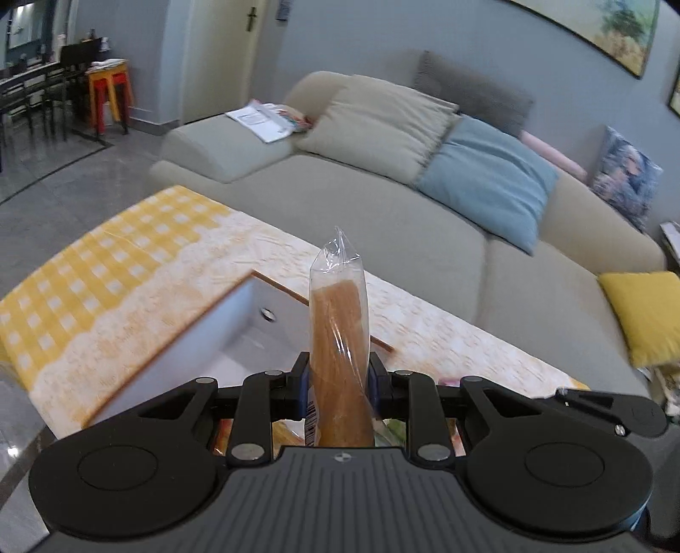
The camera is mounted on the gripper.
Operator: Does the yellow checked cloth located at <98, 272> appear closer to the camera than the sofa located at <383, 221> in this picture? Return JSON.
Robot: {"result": true}
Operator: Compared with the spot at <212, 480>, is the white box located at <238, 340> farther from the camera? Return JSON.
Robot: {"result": true}
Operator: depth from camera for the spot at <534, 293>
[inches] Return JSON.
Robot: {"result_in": 28.6}
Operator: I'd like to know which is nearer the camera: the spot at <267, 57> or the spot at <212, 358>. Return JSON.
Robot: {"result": "spot at <212, 358>"}
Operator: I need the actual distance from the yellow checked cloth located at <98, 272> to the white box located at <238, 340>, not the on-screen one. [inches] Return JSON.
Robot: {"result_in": 12.4}
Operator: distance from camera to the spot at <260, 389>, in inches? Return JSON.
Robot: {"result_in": 3.5}
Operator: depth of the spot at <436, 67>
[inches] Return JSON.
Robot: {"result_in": 40.0}
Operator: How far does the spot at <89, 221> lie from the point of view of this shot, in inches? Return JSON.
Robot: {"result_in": 43.5}
